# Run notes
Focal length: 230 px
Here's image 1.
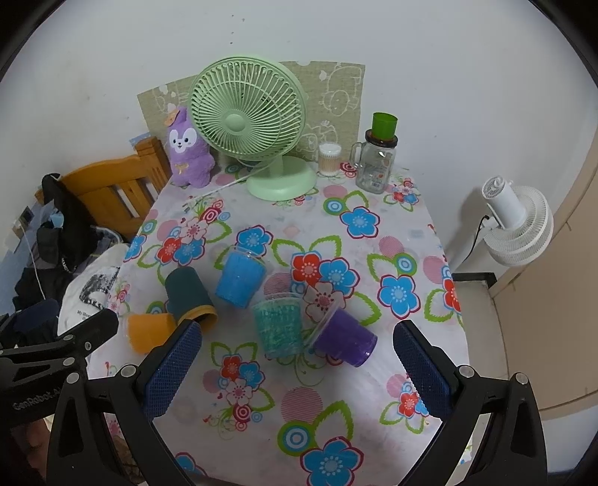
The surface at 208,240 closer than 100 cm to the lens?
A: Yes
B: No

A: Yes

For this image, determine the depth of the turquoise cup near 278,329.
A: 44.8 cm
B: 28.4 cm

B: 28.4 cm

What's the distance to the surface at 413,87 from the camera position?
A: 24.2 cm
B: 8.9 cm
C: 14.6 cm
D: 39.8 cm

D: 39.8 cm

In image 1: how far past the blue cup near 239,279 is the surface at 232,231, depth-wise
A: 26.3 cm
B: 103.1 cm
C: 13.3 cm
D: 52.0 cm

C: 13.3 cm

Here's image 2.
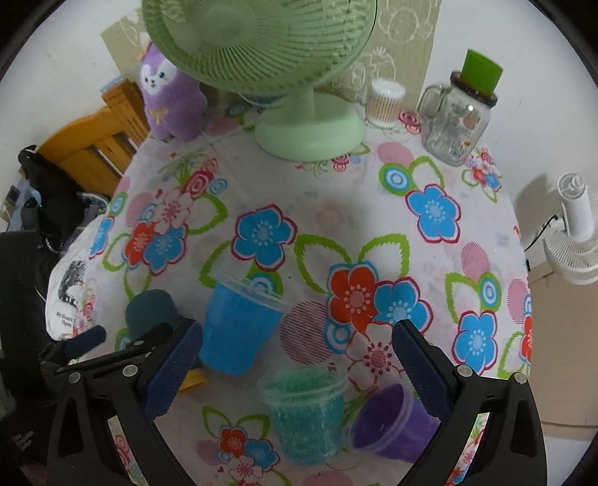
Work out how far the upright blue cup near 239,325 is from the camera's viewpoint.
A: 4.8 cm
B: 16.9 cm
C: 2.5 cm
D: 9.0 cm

B: 16.9 cm

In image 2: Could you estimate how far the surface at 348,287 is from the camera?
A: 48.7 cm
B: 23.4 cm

B: 23.4 cm

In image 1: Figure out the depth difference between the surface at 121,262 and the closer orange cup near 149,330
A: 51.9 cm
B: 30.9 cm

B: 30.9 cm

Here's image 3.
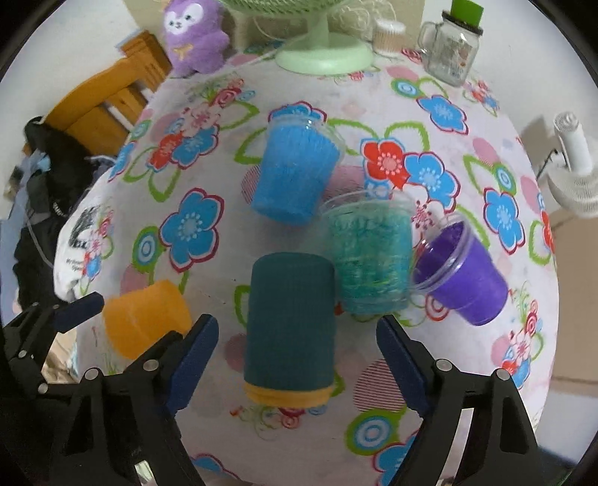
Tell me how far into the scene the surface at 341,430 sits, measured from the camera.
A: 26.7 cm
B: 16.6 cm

B: 16.6 cm

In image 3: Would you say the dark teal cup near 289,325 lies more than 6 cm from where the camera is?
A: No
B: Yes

B: Yes

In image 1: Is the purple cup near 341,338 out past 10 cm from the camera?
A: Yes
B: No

A: Yes

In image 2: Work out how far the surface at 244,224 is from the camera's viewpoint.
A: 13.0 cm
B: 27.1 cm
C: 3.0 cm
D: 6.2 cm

B: 27.1 cm

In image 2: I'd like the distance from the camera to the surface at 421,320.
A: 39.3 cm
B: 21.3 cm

B: 21.3 cm

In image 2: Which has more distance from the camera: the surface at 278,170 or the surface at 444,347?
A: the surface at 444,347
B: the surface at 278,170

B: the surface at 278,170

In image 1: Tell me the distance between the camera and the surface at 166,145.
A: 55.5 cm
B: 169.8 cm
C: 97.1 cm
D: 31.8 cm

A: 55.5 cm

